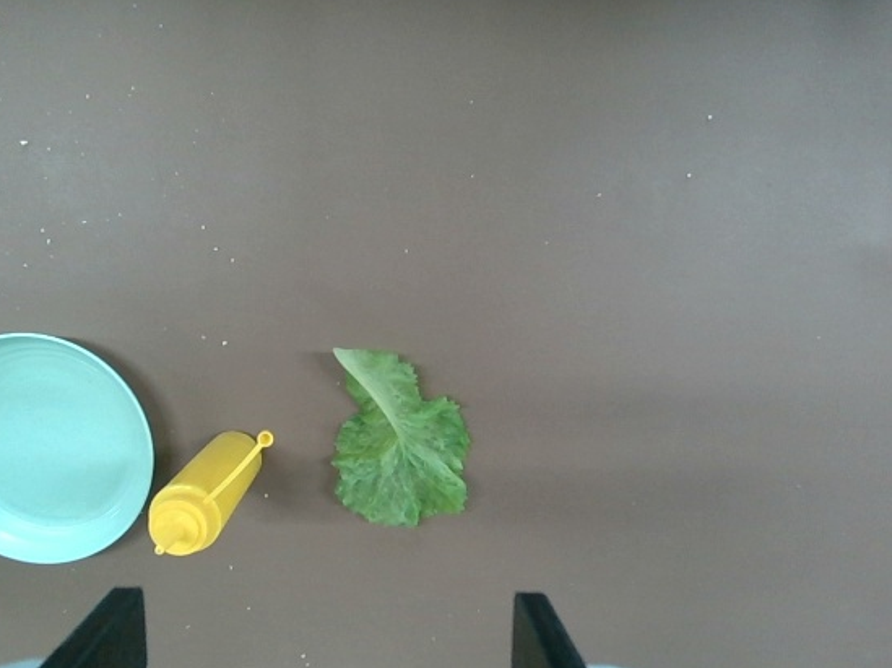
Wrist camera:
Prompt: Suppose this photo were printed on window glass so it reads correctly from indoors. Seen from outdoors, is the leaf at [402, 447] to the left or right of the yellow squeeze bottle at [189, 512]? Format: JSON
Response: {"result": "left"}

Prompt: If this photo were flipped vertically, which side would the yellow squeeze bottle at [189, 512] be on, right or left? Format: JSON
Response: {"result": "left"}

